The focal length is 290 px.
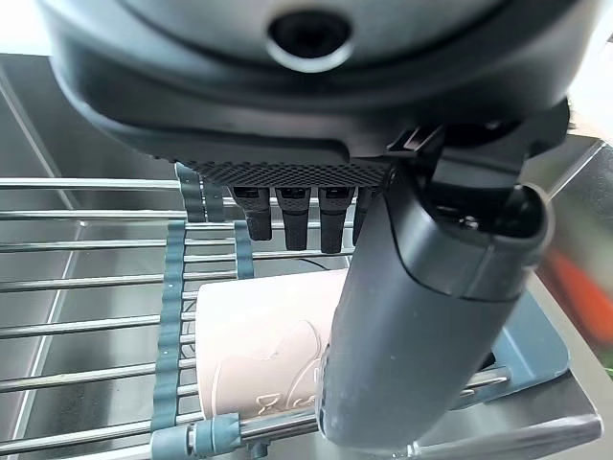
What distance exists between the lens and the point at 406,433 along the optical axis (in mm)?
89

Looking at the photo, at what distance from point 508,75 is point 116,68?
6.0 cm

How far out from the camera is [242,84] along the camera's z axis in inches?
1.85

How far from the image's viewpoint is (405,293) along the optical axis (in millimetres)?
60

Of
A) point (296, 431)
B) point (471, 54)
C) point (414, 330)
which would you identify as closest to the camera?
point (471, 54)

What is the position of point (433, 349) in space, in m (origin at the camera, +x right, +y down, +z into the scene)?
(0.026, 0.025, 0.066)

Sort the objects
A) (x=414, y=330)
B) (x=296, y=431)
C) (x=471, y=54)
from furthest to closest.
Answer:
(x=296, y=431)
(x=414, y=330)
(x=471, y=54)

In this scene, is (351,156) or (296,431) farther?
(296,431)

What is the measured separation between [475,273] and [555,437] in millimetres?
145

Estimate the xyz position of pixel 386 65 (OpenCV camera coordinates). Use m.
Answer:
(0.010, -0.028, 0.046)

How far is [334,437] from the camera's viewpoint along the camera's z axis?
0.101 meters

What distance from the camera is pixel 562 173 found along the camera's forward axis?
1.484 ft

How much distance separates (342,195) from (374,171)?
0.055 metres

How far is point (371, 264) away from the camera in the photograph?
2.67 inches

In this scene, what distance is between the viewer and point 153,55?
4.4 centimetres

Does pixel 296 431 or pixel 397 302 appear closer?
pixel 397 302

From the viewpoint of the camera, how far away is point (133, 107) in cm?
5.1

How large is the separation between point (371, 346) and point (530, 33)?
0.217ft

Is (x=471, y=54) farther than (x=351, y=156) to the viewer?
No

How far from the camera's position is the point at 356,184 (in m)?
0.087

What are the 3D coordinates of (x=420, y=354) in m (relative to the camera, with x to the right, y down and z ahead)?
(0.023, 0.026, 0.067)

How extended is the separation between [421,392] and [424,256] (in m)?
0.042

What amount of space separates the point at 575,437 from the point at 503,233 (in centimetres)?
14.7
